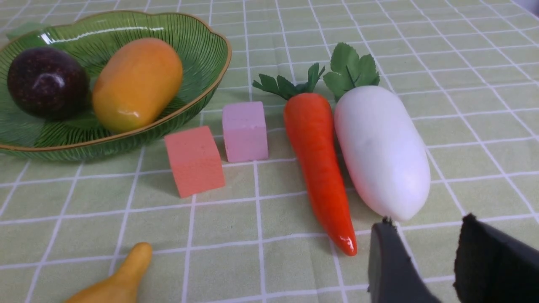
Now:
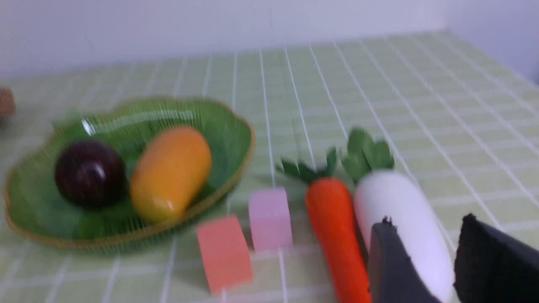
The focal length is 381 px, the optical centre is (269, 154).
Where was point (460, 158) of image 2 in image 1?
[447, 78]
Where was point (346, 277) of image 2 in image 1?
[322, 184]
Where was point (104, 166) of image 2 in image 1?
[63, 71]
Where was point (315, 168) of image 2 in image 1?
[295, 84]
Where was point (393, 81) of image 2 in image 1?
[383, 3]
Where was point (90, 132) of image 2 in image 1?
[50, 43]
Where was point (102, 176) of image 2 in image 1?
[62, 86]
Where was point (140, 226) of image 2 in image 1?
[105, 135]
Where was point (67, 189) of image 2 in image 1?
[22, 94]
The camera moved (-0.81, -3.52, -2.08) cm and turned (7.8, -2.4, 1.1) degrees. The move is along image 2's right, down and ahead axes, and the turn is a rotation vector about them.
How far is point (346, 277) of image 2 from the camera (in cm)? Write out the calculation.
Same point in image 1: (322, 184)
Lens distortion: small
With the camera's turn undone = (322, 184) rotated by (-7.8, 2.4, -1.1) degrees = (341, 236)
Disparity in y = 236 - 277 = -41 px
Pixels from centre = 236 - 154 = 82 px
Depth = (focal length * move down - pixels from centre * move ahead) / disparity = (381 * (-3.52) - 82 * (-2.08)) / (-41) = (-1341.12 - (-170.56)) / (-41) = -1170.56 / (-41) = 28.6 cm
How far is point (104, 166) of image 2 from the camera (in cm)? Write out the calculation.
Same point in image 1: (63, 71)
Lens distortion: small
With the camera's turn undone = (63, 71) rotated by (-7.8, 2.4, -1.1) degrees = (86, 129)
Disparity in y = 129 - 166 = -37 px
Pixels from centre = 129 - 154 = -25 px
Depth = (focal length * move down - pixels from centre * move ahead) / disparity = (381 * (-3.52) - (-25) * (-2.08)) / (-37) = (-1341.12 - 52) / (-37) = -1393.12 / (-37) = 37.7 cm
